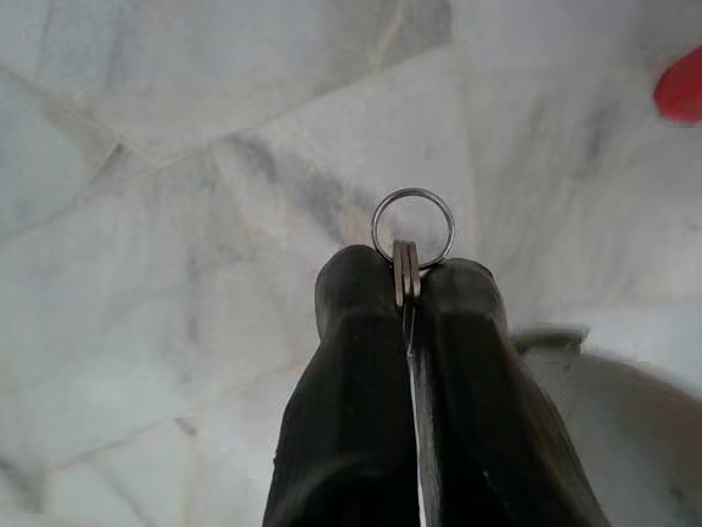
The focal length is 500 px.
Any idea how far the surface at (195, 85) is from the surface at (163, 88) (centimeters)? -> 4.6 cm
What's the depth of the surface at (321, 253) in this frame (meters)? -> 0.666 m
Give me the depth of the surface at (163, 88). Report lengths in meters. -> 0.694 m
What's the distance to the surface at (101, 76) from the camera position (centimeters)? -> 70.6 cm
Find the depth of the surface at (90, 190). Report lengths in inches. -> 27.5 in
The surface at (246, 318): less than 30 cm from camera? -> No
